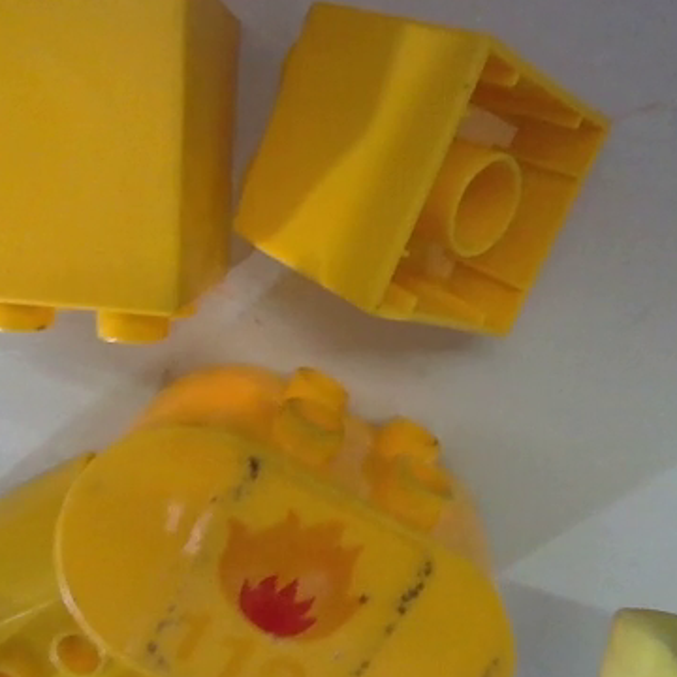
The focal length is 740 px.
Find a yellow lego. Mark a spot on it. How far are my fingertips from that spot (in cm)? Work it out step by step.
Where the fingertips would meet: at (272, 642), depth ≈ 9.4 cm
Yellow lego: at (418, 172), depth ≈ 8.0 cm
Forward = object depth − fingertip depth = 8.0 − 9.4 = -1.4 cm
Right of the fingertips ≈ 1.6 cm
Down from the fingertips ≈ -5.6 cm
Distance = √(forward² + right² + down²) = √((-1.4)² + 1.6² + (-5.6)²) = 6.0 cm
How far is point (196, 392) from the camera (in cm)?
10.8
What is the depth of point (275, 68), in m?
0.107
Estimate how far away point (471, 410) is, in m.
0.117
